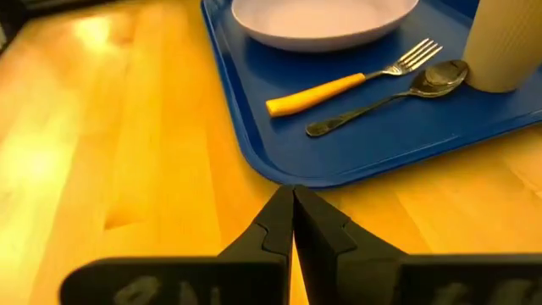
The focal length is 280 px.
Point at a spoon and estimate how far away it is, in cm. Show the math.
Location: (435, 81)
Edges: (306, 133), (467, 68)
Apparent span = sqrt((467 - 306)^2 + (133 - 68)^2) = 174 px
Physical span ≈ 17.1 cm
Depth = focal length * physical span / apparent span = 280 * 17.1 / 174 = 27.5 cm
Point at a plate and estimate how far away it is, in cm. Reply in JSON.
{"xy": [301, 25], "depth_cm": 38.0}
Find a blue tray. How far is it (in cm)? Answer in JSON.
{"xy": [417, 128], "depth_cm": 24.9}
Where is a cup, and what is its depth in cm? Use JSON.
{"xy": [503, 50], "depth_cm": 23.4}
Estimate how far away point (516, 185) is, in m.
0.206
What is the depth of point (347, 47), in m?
0.312
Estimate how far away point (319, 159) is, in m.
0.239
